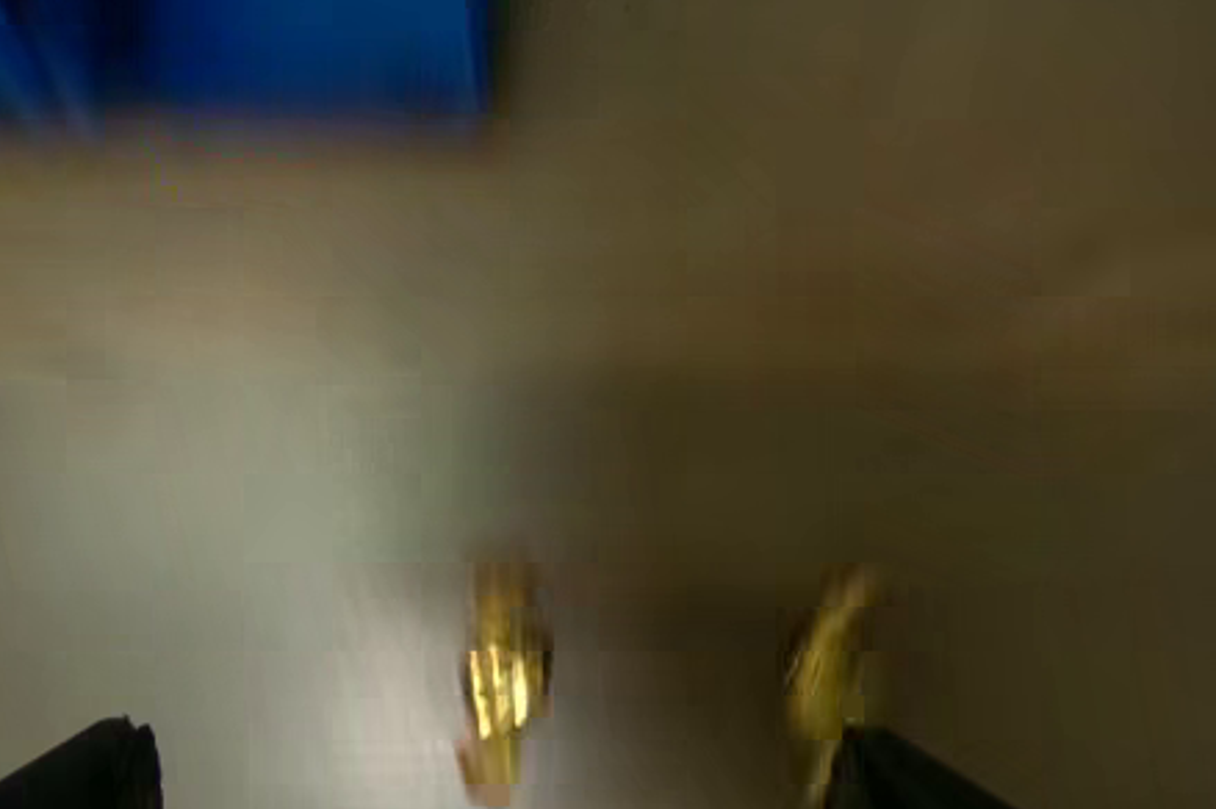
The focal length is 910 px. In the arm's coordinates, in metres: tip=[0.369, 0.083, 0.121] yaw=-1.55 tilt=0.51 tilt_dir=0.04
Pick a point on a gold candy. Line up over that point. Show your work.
Gold candy: pixel (508, 669)
Spot straight below the gripper: (514, 575)
Error right in the picture ≈ 0.000 m
Error up in the picture ≈ -0.024 m
Picture right, in the arm's axes = (cos(yaw), sin(yaw)) = (cos(-1.55), sin(-1.55)) = (0.021, -1.000)
Picture up, in the arm's axes = (-sin(yaw), cos(yaw)) = (1.000, 0.021)
Move = error right * picture right + error up * picture up = 0.000 * (0.021, -1.000) + (-0.024) * (1.000, 0.021) = (-0.024, -0.001) m
Goal = tip + move = (0.369, 0.083) + (-0.024, -0.001) = (0.345, 0.082) m
Length of the move = sqrt((-0.024)^2 + (-0.001)^2) = 0.024 m
Already lined up (within 0.02 m)? 0.024 >= 0.02, so no
